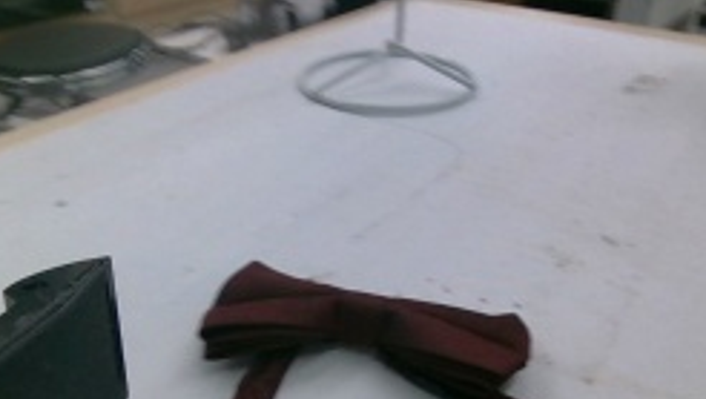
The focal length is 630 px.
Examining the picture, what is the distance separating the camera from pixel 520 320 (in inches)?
9.27

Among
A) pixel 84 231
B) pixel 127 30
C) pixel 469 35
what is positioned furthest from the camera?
pixel 127 30

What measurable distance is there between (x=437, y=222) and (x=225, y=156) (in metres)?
0.145

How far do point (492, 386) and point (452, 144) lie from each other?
0.726ft

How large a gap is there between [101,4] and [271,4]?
90.8cm

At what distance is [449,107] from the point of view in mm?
453

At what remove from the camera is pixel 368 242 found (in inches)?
11.98

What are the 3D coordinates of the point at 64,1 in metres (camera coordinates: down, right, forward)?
(-0.849, -1.245, 2.757)

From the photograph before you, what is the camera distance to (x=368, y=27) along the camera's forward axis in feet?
2.099

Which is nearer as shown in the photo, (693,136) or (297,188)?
(297,188)

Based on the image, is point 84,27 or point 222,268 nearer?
point 222,268

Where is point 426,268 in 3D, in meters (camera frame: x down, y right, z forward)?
(0.032, 0.033, 0.285)

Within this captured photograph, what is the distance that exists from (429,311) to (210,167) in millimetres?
192

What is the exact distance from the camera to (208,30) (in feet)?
9.664

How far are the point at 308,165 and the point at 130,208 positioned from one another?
0.104 meters

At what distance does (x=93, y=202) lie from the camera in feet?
1.116

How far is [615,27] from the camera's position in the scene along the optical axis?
0.637 meters

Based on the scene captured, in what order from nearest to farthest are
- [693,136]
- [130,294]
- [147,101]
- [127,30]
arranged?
[130,294], [693,136], [147,101], [127,30]

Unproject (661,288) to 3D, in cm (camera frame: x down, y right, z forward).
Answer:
(3.9, 13.6, 27.1)

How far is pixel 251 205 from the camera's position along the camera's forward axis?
33.7 cm

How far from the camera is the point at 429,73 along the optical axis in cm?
51.7

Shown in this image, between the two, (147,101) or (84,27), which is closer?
(147,101)

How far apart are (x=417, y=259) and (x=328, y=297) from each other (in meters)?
0.071
